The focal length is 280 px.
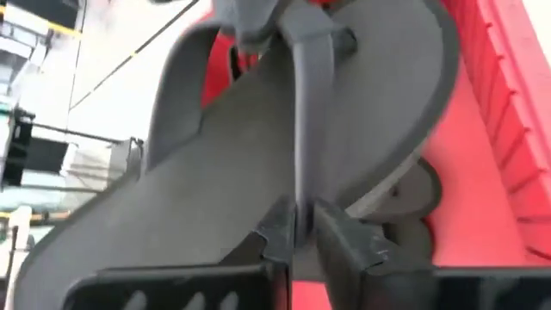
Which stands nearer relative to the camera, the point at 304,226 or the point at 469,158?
the point at 304,226

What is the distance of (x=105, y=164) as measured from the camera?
10.283 feet

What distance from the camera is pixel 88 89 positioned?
4250 mm

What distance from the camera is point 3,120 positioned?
6.643 ft

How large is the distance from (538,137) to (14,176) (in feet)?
9.57

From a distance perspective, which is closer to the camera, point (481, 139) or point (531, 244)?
point (531, 244)

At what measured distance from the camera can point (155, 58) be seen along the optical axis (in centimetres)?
309.2

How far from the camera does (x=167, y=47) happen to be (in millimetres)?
2949

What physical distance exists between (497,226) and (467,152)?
0.330ft

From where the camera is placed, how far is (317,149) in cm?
10.3

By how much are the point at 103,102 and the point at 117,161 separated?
4.541 ft

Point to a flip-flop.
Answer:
(257, 172)

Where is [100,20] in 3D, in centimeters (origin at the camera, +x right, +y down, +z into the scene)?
(-291.3, -226.3, 452.3)

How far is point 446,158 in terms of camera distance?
1.289 feet

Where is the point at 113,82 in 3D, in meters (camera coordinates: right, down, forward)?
(-2.200, -1.014, 3.695)

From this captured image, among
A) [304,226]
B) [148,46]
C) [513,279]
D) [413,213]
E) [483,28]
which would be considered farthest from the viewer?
[148,46]

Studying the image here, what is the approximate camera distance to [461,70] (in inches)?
15.85

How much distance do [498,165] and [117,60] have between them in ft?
14.41
